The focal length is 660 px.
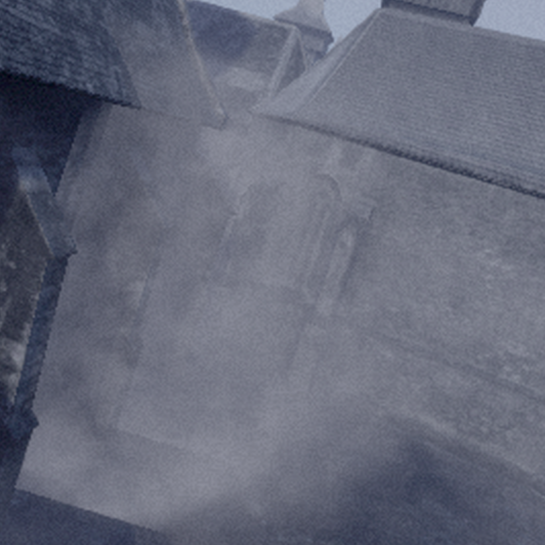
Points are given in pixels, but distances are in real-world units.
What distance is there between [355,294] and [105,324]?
928 centimetres

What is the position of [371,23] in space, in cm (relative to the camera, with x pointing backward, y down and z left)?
(-2172, -852, -332)

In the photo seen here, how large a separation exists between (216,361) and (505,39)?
1364cm

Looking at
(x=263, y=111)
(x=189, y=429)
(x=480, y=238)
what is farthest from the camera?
(x=263, y=111)

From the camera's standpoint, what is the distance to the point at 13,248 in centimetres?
835

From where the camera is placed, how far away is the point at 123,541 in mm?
11299

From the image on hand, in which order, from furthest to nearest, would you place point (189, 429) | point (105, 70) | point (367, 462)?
point (367, 462) → point (189, 429) → point (105, 70)

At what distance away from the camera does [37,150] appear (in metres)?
8.90

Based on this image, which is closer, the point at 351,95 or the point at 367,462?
the point at 367,462

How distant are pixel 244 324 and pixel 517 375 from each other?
25.9ft

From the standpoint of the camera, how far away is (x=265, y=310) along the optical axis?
2097 cm

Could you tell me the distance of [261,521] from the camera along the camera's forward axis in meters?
13.3

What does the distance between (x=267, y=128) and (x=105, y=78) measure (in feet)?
39.8

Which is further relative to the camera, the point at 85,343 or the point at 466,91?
the point at 466,91

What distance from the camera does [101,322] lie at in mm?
12959

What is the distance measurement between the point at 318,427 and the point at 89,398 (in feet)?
23.8

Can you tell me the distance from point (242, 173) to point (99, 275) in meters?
10.3

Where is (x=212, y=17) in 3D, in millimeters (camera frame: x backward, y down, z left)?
(-27761, -11398, 2718)

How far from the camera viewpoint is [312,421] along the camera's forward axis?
1869 cm

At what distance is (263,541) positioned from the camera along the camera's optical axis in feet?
41.7

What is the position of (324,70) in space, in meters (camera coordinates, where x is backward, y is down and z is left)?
(-21.43, -6.81, -1.69)

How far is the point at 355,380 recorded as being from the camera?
66.8 ft

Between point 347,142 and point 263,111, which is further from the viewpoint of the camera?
point 263,111
